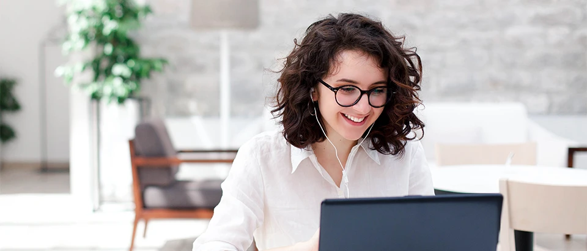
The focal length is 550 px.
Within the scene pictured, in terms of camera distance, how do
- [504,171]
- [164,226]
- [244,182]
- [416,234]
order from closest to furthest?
[416,234]
[244,182]
[504,171]
[164,226]

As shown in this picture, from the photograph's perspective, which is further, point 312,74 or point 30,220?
point 30,220

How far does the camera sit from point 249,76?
5.21 meters

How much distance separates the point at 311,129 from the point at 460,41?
4.14 m

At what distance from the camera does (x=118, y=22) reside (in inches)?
183

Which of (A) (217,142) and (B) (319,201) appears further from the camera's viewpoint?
(A) (217,142)

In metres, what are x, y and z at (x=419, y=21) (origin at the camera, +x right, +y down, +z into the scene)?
(1.16, -0.96, 5.06)

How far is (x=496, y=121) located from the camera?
460cm

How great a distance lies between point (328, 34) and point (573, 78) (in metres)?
4.55

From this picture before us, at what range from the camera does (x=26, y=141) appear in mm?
7371

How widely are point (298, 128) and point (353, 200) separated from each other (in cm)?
52

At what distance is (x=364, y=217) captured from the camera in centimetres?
76

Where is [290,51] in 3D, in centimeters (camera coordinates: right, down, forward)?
(-1, -18, 131)

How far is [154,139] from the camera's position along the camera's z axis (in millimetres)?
3408

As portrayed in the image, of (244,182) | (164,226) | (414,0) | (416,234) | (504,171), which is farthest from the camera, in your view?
(414,0)

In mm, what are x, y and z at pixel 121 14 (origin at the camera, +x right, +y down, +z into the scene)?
(-1473, -948, 4715)

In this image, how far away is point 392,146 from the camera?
1.31 meters

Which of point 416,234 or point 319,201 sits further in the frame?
point 319,201

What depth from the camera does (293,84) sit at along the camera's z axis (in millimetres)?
1258

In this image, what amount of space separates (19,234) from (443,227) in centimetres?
379

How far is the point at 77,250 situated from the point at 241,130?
204 cm

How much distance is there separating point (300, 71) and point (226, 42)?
355 cm

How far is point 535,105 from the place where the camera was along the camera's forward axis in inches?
199
